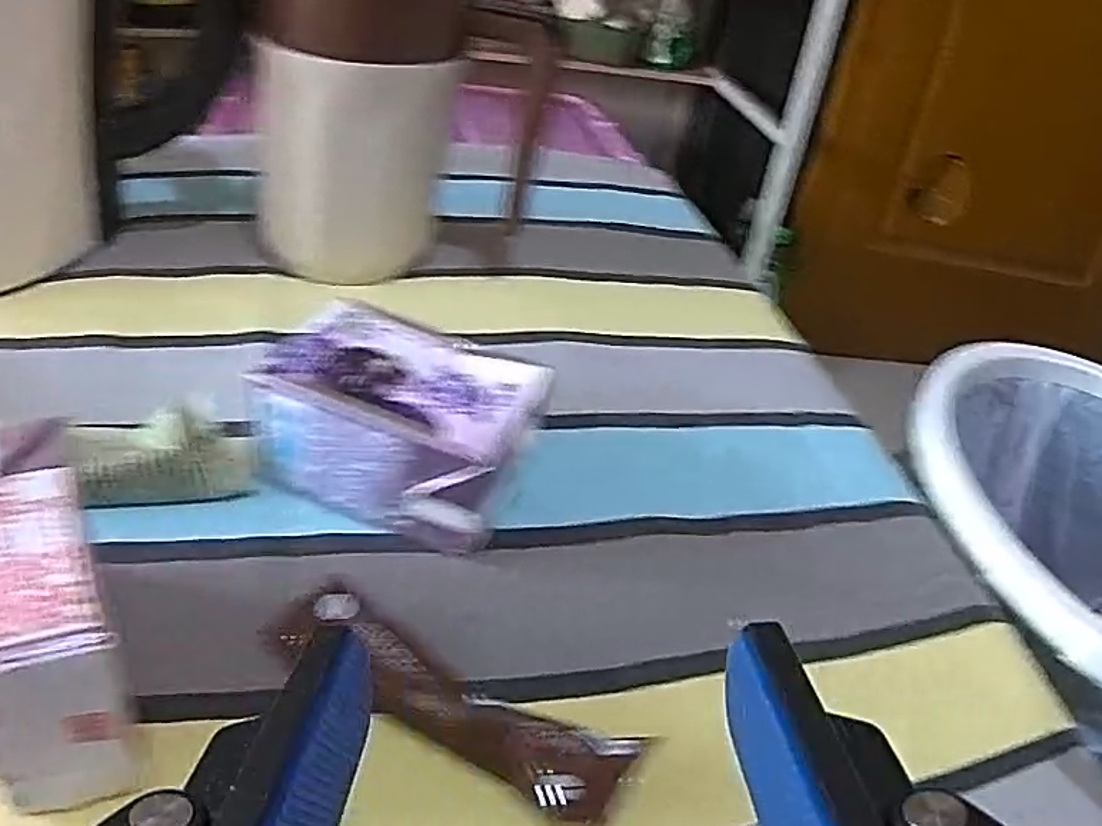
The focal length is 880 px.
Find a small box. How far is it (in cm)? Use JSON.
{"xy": [393, 423], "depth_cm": 22.5}
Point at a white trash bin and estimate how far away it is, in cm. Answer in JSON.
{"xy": [1076, 488], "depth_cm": 44.0}
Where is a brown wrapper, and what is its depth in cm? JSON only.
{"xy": [568, 772], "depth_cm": 18.7}
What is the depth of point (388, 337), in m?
0.257
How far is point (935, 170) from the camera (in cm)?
124.1
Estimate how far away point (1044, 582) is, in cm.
26.4
